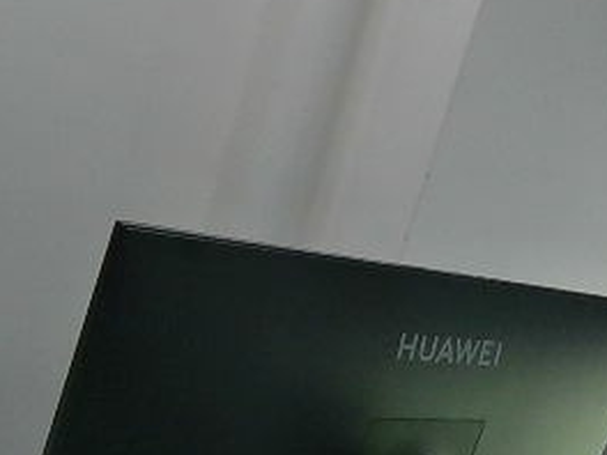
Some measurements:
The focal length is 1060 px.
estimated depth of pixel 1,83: 7.5 ft
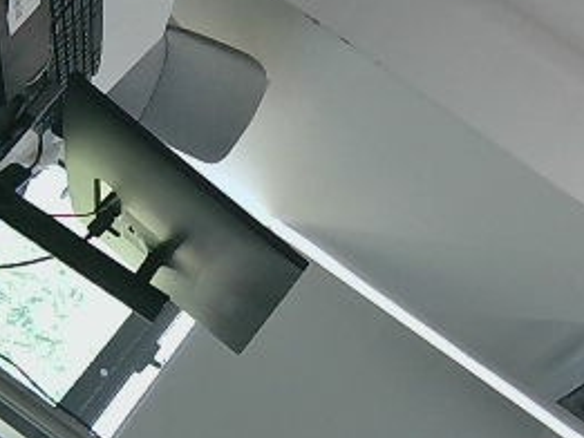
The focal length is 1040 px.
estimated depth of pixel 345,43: 8.0 ft
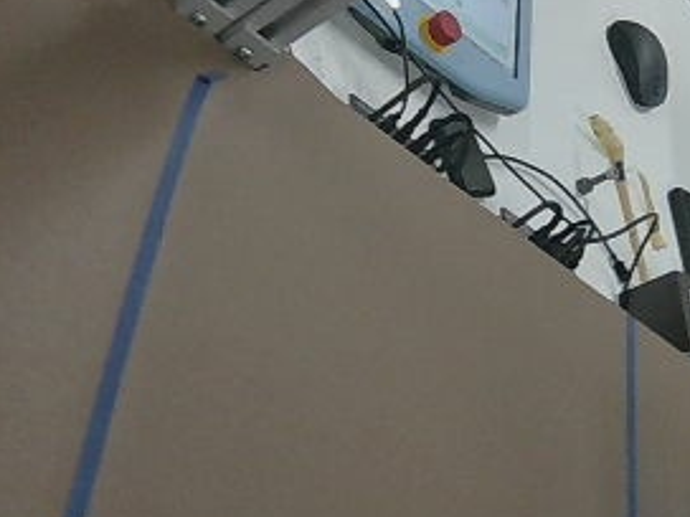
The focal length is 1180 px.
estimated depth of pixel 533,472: 2.5 ft
